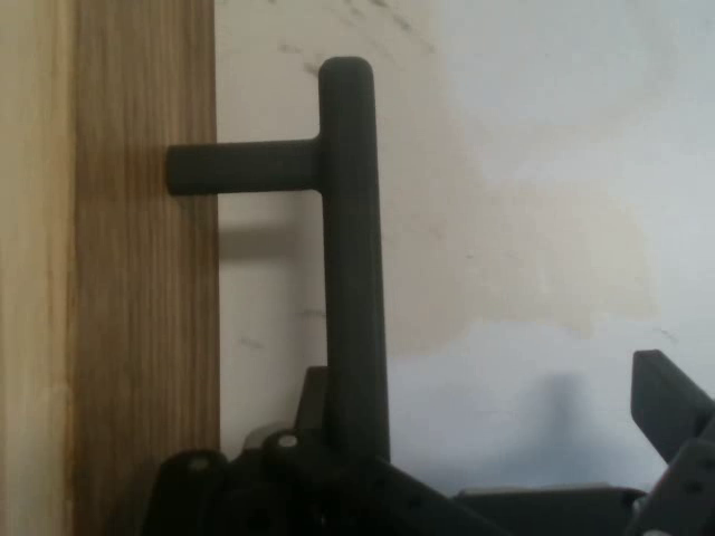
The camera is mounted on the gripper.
the depth at the black T-shaped bar handle seen at (352,257)?
=> 0.145 meters
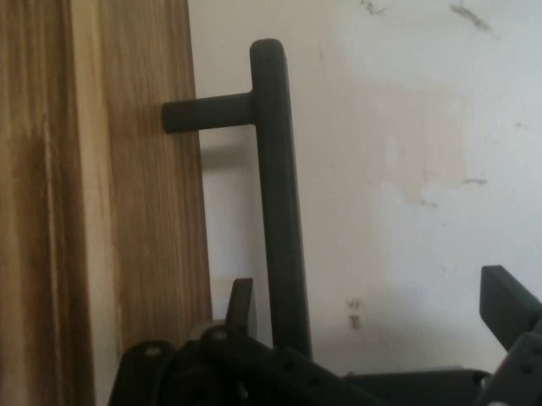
the depth at the white worktop seen at (407,127)?
=> 0.270 meters
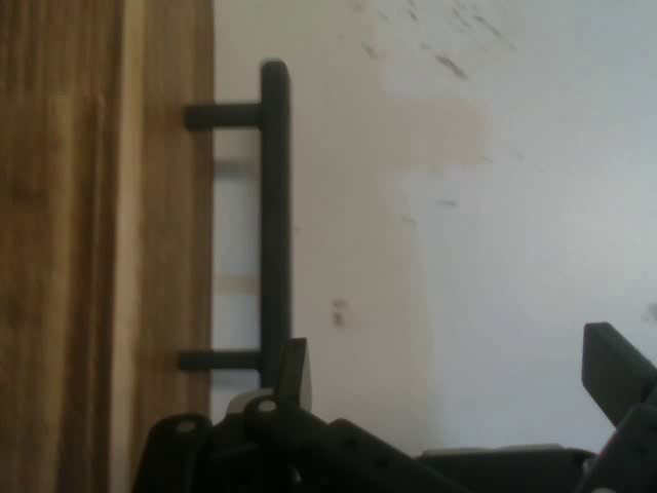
the depth at the spot at pixel (236,153)?
=> 0.388 meters
